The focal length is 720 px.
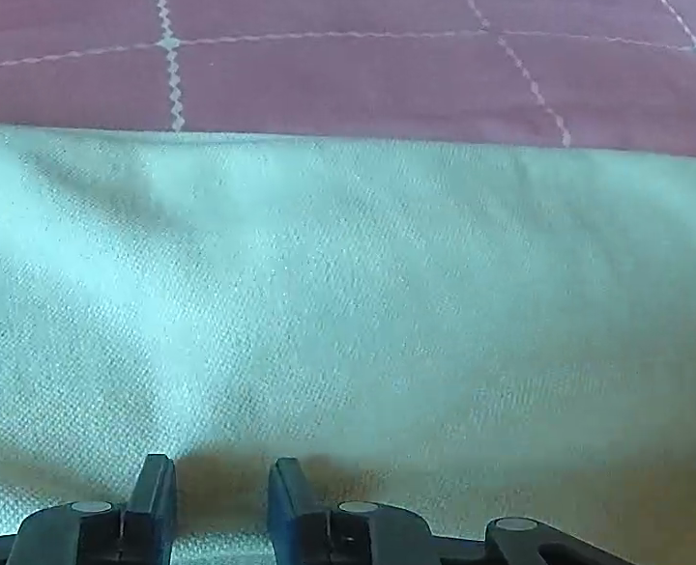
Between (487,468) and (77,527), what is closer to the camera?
(77,527)

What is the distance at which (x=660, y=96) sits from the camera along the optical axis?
0.328 metres

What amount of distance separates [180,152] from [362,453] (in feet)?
0.376

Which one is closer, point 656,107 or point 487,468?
point 487,468

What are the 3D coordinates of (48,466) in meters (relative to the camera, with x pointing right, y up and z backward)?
(-0.067, -0.042, -0.150)

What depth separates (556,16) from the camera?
35.7 centimetres

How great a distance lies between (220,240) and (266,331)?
0.032 m

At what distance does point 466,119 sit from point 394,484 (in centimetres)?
16.7

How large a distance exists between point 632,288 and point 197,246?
0.446 ft

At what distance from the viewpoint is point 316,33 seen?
30.7 centimetres

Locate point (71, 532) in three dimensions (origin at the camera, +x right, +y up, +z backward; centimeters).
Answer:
(-3.7, -3.4, -8.9)

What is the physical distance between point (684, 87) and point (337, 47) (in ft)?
0.609

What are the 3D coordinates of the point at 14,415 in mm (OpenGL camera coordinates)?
(-79, -32, -158)

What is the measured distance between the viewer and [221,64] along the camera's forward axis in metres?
0.283

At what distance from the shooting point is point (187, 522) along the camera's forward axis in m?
0.146

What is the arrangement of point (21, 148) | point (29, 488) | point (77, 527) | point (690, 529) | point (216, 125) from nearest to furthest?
point (77, 527), point (29, 488), point (690, 529), point (21, 148), point (216, 125)

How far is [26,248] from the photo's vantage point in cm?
19.1

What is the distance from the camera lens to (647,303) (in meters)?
0.217

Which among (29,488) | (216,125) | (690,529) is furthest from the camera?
(216,125)

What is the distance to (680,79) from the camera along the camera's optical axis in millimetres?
345

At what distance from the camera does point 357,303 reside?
0.641ft

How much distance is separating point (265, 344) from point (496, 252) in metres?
0.077

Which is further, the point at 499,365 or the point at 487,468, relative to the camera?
the point at 499,365
